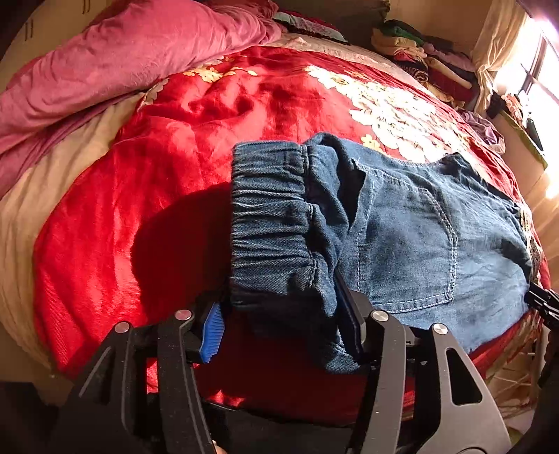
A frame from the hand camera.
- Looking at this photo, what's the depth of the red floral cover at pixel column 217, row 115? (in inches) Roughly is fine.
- Around 9 inches.
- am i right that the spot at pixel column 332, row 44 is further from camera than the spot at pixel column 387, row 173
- Yes.
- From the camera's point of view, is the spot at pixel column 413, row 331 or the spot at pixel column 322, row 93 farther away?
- The spot at pixel column 322, row 93.
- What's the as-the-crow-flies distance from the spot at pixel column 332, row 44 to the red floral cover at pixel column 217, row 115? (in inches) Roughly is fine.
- Around 51 inches.
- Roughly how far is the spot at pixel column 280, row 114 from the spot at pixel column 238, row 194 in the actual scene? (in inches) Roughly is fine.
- Around 6 inches.
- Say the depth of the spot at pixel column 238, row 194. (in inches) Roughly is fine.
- Around 4 inches.
